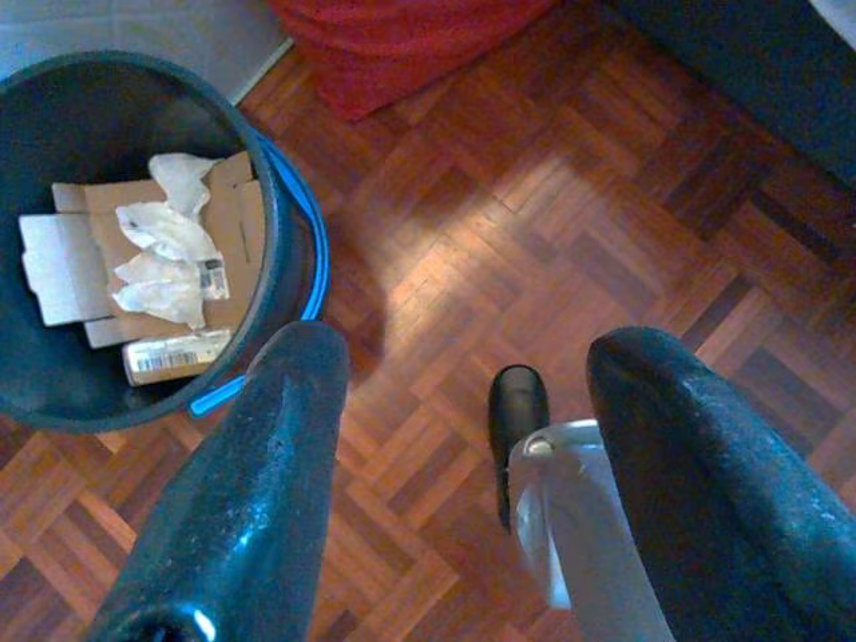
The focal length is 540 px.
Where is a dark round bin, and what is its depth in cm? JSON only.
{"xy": [84, 117], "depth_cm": 46.5}
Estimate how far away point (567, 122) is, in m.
0.65
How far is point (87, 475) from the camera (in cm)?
65.3
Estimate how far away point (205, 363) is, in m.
0.52
